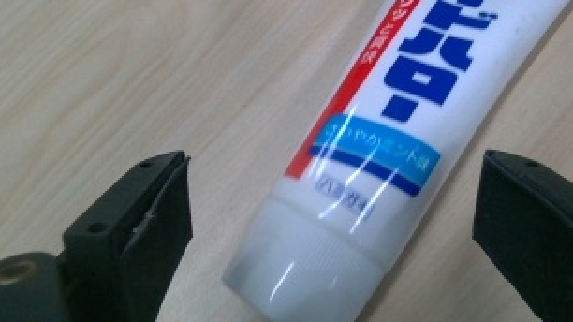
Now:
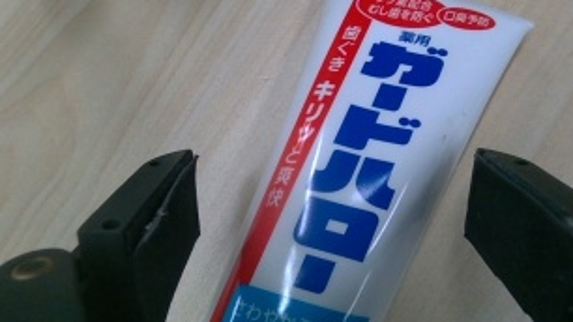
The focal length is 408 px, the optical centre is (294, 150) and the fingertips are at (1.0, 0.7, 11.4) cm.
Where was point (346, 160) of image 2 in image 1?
[431, 35]
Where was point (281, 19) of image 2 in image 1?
out of view
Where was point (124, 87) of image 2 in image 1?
out of view
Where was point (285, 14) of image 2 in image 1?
out of view
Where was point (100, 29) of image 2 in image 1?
out of view
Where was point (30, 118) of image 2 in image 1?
[149, 9]
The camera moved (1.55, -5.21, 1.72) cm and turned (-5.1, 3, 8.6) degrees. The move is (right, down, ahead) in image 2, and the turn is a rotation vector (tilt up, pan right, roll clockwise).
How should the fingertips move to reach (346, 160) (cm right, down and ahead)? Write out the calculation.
Match in image 1: (431, 35)
Lens distortion: small
With the camera's turn undone = (431, 35) rotated by (5.1, -3, -8.6) degrees = (390, -21)
Disparity in y = -21 − 160 = -181 px
Pixels from centre = -21 − 150 = -171 px
Depth = (focal length × move down − pixels from centre × move ahead) ÷ disparity = (408 × (-5.21) − (-171) × 1.72) ÷ (-181) = (-2125.68 − (-294.12)) ÷ (-181) = -1831.56 ÷ (-181) = 10.1 cm
Right of the camera = (x − centre x) × depth ÷ focal length = (346 − 294) × 10.1 ÷ 408 = 1.3 cm
Down from the camera = (y − centre y) × depth ÷ focal length = (160 − 150) × 10.1 ÷ 408 = 0.2 cm
Offset = (right, down, depth) − fingertips = (1.3, 0.2, 10.1) − (1.0, 0.7, 11.4) = (0.3, -0.5, -1.3) cm
Between the fingers? yes
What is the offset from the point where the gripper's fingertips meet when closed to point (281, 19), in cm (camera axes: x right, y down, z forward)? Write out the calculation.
Match in image 1: out of view, so can't triangulate
Depth ≈ 14.1 cm
Right of the camera = (x − centre x) × depth ÷ focal length = (281 − 294) × 14.1 ÷ 408 = -0.4 cm
Down from the camera = (y − centre y) × depth ÷ focal length = (19 − 150) × 14.1 ÷ 408 = -4.5 cm
Offset = (right, down, depth) − fingertips = (-0.4, -4.5, 14.1) − (1.0, 0.7, 11.4) = (-1.4, -5.2, 2.7) cm
Between the fingers? no
